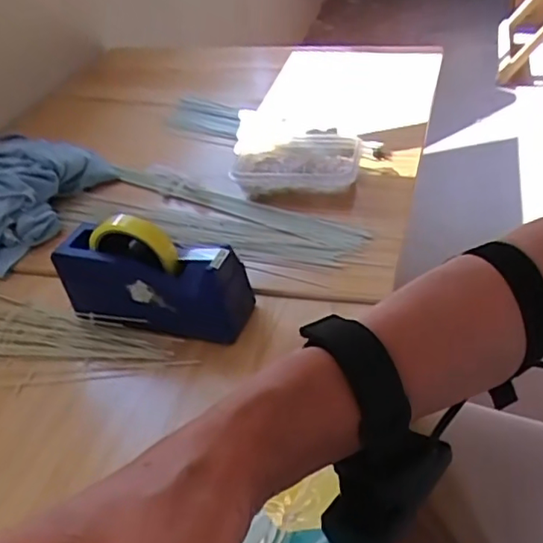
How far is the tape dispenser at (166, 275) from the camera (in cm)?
64.6
